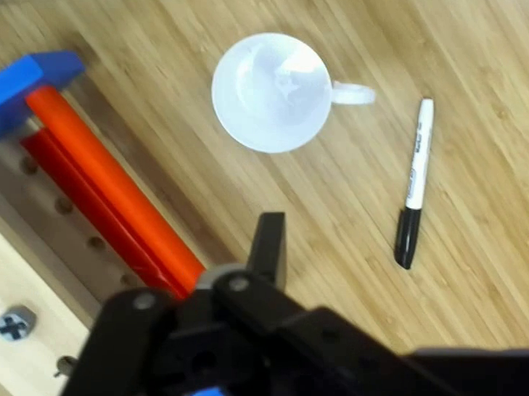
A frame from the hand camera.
**Question:** To pick up the white mug @ (274, 91), how wide is it across (cm)? Number only.
**Answer:** 7.3

**Question:** How far back from the lens is the marker @ (407, 234) (cm)? Number only.
**Answer:** 42.6

**Question:** Based on this photo, what's the distance between the marker @ (407, 234) and the white mug @ (274, 91) (cm)? Number only.
**Answer:** 17.1

